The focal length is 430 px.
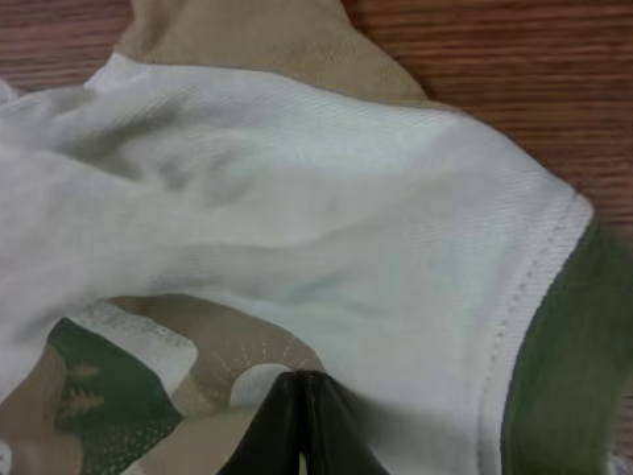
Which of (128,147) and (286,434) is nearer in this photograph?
(286,434)

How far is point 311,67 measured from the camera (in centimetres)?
9.8

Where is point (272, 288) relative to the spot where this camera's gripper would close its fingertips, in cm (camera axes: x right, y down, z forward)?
(-0.9, -2.3, 0.3)

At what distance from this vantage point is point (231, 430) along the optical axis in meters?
0.100

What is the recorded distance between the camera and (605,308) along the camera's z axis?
87 millimetres

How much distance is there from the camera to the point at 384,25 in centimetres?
10.1

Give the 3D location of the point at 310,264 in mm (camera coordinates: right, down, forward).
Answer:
(-1, 6, 96)

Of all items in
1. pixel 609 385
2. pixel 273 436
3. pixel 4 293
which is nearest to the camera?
pixel 273 436

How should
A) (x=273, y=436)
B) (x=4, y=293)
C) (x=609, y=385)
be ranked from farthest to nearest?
(x=4, y=293), (x=609, y=385), (x=273, y=436)

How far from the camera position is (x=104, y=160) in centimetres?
10.7

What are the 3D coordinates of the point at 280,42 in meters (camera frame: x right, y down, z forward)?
(-0.009, -0.046, 0.100)

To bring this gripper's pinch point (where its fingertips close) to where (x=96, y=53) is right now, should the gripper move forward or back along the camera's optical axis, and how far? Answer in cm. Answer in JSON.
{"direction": "forward", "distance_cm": 2.0}

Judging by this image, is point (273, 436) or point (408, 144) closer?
point (273, 436)

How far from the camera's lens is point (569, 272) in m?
0.087

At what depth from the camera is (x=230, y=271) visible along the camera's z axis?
0.099 m

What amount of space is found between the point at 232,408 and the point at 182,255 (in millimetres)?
38

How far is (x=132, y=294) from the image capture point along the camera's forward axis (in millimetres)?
104

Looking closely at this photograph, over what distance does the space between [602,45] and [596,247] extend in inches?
1.74

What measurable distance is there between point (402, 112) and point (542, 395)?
66mm

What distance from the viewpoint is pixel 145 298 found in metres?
0.104

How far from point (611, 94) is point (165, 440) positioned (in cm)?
12.9

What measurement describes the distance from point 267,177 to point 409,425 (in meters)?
0.063

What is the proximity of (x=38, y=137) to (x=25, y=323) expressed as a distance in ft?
0.158

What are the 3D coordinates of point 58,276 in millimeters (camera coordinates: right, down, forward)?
(-65, 10, 107)

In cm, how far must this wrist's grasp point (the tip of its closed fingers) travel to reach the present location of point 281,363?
1.0

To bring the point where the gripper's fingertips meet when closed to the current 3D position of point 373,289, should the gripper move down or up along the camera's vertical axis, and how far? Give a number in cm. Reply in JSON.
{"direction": "up", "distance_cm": 2.3}
